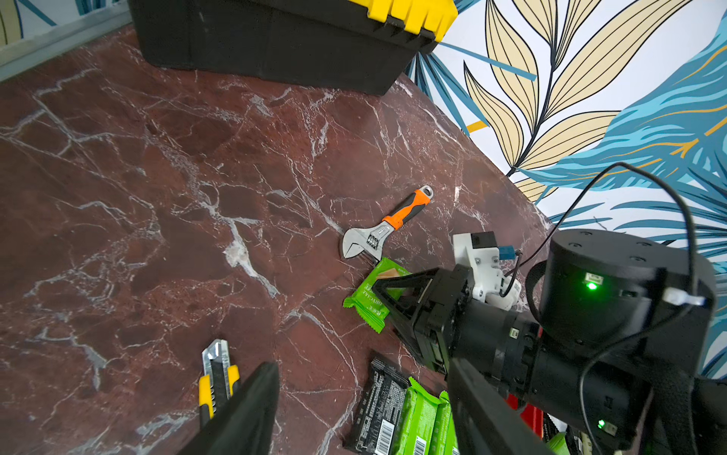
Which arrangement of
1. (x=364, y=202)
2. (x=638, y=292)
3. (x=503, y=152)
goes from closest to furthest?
(x=638, y=292), (x=364, y=202), (x=503, y=152)

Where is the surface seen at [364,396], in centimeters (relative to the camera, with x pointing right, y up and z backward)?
(0.2, -17.0, -27.2)

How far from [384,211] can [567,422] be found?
26.8cm

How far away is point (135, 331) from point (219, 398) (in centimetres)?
8.2

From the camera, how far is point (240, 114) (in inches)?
12.00

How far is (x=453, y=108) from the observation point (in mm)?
547

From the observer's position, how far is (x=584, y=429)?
0.532ft

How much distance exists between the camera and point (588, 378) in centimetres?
16.0

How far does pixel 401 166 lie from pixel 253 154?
0.23 metres

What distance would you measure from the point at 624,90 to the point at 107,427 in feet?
2.49

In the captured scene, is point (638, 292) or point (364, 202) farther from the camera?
point (364, 202)

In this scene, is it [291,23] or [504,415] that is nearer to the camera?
[504,415]

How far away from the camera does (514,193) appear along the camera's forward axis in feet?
1.90

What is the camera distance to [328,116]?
37.4cm

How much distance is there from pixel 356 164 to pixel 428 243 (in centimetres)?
15.7

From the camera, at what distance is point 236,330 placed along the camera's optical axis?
23.4cm

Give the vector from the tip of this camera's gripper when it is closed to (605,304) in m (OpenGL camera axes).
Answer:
(0.135, 0.010, -0.046)

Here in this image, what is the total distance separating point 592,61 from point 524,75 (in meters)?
0.09

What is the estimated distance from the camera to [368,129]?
407 millimetres

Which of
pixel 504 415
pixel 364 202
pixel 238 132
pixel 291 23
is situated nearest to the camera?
pixel 504 415

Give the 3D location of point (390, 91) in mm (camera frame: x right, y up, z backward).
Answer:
(52, 232, -468)

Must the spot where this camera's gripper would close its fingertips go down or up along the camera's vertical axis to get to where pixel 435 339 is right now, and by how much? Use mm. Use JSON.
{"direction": "down", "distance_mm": 35}

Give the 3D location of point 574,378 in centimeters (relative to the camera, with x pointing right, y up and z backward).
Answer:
(13.7, -9.2, -16.4)

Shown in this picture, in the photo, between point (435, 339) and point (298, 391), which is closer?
point (435, 339)

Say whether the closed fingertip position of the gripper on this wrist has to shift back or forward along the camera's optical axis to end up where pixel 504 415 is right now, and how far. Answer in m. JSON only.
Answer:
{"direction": "back", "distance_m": 0.029}

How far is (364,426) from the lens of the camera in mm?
247

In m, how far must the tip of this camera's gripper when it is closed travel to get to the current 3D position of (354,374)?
0.20
